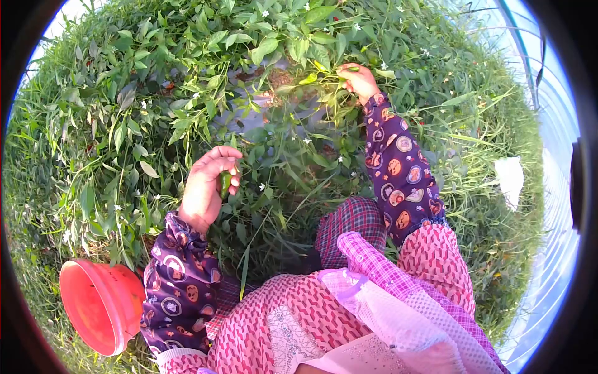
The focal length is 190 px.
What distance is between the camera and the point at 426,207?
242 mm

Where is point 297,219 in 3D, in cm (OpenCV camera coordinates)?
(1.3, 11.1, 63.0)

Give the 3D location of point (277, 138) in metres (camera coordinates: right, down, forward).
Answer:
(-0.041, -0.119, 0.468)

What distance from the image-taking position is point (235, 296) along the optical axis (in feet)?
1.205

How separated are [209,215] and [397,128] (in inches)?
15.14

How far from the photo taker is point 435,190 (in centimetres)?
27.5

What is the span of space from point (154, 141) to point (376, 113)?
21.38 inches

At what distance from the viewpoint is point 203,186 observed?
250mm

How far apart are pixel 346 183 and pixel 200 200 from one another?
46.7 cm

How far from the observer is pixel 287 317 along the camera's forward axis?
222 mm

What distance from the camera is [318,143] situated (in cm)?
62.3

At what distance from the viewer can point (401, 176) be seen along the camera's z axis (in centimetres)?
31.3

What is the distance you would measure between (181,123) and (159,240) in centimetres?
26.2

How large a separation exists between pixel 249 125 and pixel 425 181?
0.505 meters

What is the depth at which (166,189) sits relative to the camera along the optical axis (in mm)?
406

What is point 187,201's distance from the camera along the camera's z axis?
252 millimetres

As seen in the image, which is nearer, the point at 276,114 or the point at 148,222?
the point at 148,222

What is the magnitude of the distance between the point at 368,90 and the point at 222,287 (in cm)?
54.3

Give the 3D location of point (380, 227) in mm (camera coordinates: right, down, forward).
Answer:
(161, 78, 326)
